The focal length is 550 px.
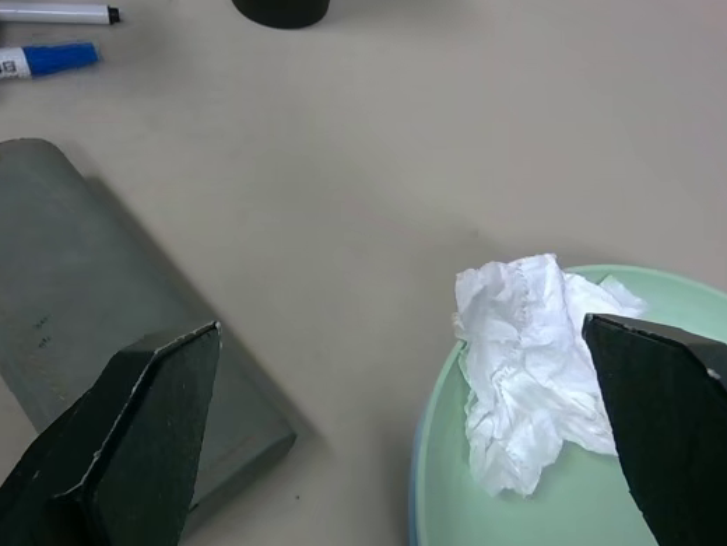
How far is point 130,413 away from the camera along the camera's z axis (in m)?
0.06

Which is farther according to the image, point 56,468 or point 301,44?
point 301,44

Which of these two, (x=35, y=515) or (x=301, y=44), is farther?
(x=301, y=44)

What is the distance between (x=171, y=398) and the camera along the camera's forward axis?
7.1 centimetres

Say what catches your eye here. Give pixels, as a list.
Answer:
- crumpled tissue (529, 363)

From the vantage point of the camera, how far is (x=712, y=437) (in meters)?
0.07

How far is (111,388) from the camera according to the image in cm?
6.4

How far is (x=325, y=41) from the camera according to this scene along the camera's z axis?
257 millimetres

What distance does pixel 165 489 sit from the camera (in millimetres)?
69

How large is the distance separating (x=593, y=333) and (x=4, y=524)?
89 millimetres

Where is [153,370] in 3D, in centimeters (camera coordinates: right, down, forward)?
(-2.7, 1.2, 6.8)

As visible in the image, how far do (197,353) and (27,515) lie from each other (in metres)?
0.04

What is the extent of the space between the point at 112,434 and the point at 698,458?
7.0cm

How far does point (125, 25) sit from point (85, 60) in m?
0.03

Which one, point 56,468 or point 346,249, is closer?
point 56,468

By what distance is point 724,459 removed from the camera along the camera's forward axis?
65mm

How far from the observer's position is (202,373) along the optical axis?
8.9 cm

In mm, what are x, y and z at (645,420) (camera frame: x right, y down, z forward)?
(40, 21, 79)
